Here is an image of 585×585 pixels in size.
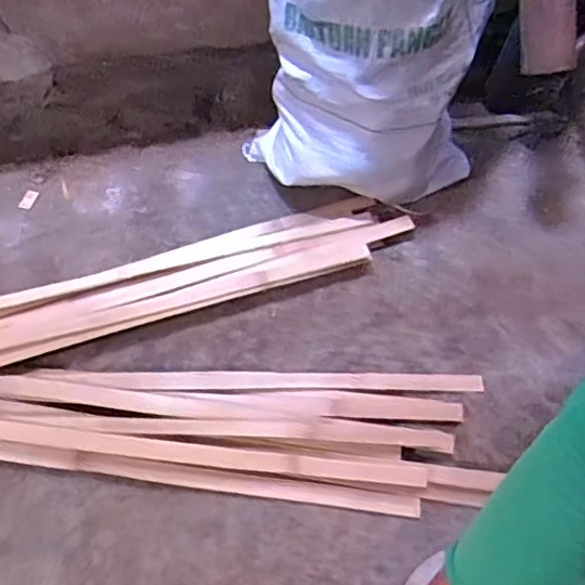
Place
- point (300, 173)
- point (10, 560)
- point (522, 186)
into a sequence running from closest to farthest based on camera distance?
point (10, 560), point (300, 173), point (522, 186)

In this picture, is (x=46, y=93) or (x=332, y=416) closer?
(x=332, y=416)

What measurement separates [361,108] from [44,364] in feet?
1.63

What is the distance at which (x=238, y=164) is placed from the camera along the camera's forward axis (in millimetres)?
967

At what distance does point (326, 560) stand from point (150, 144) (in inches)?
25.69

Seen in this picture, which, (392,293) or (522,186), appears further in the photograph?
(522,186)

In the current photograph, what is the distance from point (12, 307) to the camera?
795mm

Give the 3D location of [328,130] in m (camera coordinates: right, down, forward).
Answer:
(0.045, -0.206, 0.790)

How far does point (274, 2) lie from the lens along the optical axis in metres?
0.73

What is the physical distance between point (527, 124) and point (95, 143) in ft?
2.20

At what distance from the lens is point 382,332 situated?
2.640 ft

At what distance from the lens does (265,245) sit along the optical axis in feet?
2.81

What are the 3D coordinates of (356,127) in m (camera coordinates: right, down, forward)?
(0.078, -0.203, 0.765)

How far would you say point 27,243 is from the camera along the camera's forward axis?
0.89 meters

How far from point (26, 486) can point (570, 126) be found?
2.971 ft

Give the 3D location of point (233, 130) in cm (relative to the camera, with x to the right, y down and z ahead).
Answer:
(-9.5, -26.0, 99.3)

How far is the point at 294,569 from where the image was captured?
0.66 m

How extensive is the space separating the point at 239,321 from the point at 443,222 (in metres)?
0.32

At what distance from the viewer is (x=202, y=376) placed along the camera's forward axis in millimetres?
751

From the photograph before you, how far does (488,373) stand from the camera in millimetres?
766

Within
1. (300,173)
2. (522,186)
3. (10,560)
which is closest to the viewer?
(10,560)

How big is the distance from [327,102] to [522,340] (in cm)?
37.9
